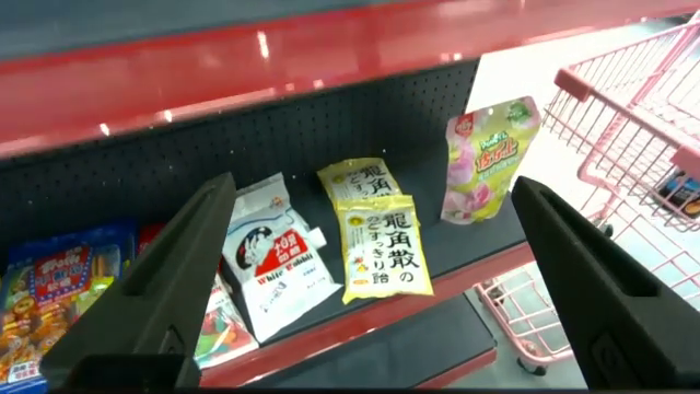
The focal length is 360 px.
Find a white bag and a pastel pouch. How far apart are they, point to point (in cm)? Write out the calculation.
White bag: at (273, 263), depth ≈ 51.9 cm
Pastel pouch: at (489, 159), depth ≈ 54.6 cm
Difference across the image ≈ 35.8 cm
Depth difference = 54.6 - 51.9 = 2.7 cm
Total distance = √(difference across the image² + depth difference²) = √(35.8² + 2.7²) = 35.9 cm
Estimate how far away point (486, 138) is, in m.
0.530
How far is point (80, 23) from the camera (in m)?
0.185
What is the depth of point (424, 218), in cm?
62.7
